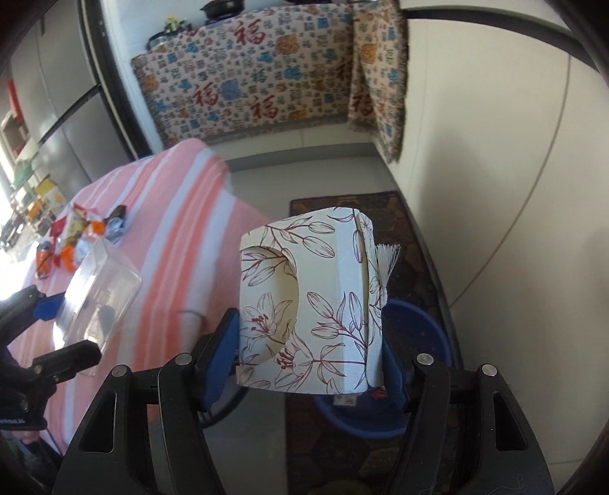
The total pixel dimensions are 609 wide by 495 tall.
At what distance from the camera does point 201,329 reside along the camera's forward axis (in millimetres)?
203

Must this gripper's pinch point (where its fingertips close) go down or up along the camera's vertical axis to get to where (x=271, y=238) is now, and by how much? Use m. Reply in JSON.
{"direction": "up", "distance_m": 0.042}

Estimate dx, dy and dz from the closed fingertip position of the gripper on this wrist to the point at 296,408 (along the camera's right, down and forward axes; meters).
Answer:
(-0.015, 0.370, 0.383)

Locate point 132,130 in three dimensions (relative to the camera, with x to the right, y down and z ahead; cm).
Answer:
(-79.5, -56.9, 78.4)

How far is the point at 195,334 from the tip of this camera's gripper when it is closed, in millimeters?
128

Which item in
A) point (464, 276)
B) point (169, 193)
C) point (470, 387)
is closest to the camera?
point (470, 387)

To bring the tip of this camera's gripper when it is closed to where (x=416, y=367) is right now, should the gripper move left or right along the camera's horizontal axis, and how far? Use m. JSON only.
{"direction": "right", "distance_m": 0.036}

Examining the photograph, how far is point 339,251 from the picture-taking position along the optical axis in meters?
0.09

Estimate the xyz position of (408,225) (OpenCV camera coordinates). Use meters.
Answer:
(0.399, -0.099, 0.814)

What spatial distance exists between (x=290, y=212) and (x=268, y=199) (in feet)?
0.45

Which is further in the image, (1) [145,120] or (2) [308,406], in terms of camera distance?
(1) [145,120]

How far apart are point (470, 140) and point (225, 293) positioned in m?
0.50

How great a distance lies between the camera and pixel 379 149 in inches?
36.91

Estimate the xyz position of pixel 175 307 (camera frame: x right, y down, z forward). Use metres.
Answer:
(-0.121, 0.053, 0.198)

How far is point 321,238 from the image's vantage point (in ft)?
0.30

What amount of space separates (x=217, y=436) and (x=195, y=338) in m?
0.54

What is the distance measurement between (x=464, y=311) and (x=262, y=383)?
53.3 cm

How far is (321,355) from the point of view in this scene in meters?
0.07

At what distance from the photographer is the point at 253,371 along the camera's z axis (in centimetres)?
8.8

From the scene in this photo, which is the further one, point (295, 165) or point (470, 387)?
point (295, 165)

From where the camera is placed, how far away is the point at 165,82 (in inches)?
27.01

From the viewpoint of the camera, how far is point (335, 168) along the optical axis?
1076 mm

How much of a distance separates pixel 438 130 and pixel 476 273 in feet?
1.13

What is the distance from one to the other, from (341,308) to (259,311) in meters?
0.04

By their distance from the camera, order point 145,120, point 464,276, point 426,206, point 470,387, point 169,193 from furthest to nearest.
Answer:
point 145,120
point 426,206
point 464,276
point 169,193
point 470,387

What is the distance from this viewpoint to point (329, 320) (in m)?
0.08

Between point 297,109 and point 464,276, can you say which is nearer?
point 464,276
